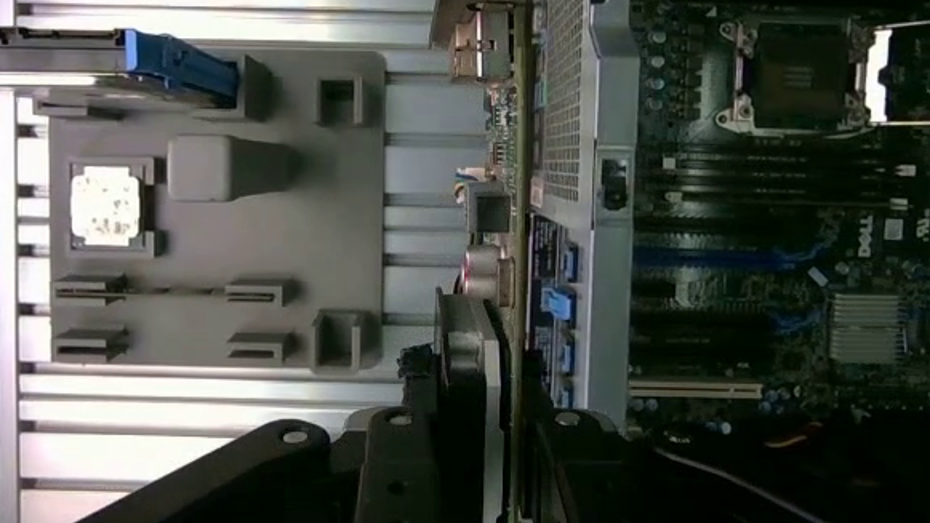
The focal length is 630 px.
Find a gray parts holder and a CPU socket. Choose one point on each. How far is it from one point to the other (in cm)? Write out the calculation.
Gray parts holder: at (216, 235), depth ≈ 41.4 cm
CPU socket: at (799, 66), depth ≈ 39.3 cm
Offset across the image ≈ 38.8 cm
Depth offset = 41.4 − 39.3 = 2.1 cm
Total distance = √(offset across the image² + depth offset²) = √(38.8² + 2.1²) = 38.9 cm
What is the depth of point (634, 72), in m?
0.245
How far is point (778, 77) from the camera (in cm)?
39.3
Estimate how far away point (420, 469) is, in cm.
8.9
